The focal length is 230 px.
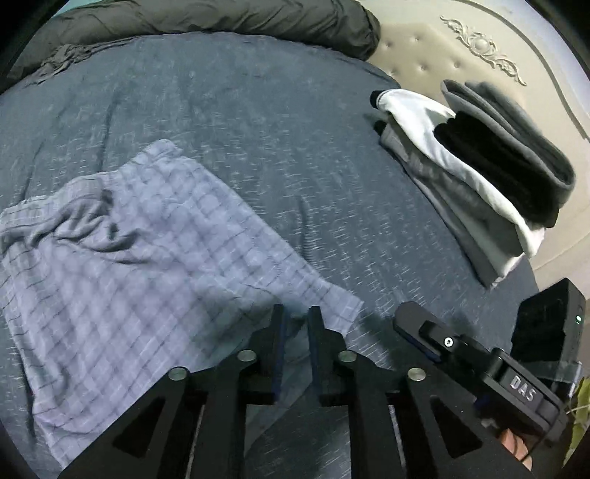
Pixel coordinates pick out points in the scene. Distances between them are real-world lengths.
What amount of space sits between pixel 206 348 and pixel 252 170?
17.0cm

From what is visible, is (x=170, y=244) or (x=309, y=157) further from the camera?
(x=309, y=157)

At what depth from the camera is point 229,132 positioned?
22.9 centimetres

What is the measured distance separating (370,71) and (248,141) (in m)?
0.72

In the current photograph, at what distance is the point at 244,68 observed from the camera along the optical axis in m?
0.33

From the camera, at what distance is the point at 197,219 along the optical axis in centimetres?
15.7

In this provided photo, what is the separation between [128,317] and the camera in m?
0.11

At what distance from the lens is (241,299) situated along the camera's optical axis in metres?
0.15

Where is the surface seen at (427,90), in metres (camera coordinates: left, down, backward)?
(-0.456, -0.565, -0.549)

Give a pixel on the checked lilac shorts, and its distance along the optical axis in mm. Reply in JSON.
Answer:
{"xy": [148, 258], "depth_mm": 134}

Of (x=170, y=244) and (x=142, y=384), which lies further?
(x=170, y=244)

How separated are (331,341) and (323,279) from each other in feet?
0.30

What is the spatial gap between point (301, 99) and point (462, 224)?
334mm

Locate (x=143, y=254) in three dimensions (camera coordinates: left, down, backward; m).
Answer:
(0.106, 0.002, -0.132)

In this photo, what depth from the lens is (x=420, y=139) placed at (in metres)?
0.29

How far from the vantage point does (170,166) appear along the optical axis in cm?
16.5

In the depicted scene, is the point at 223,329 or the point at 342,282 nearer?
the point at 223,329

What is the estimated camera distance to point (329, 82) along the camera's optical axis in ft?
1.41
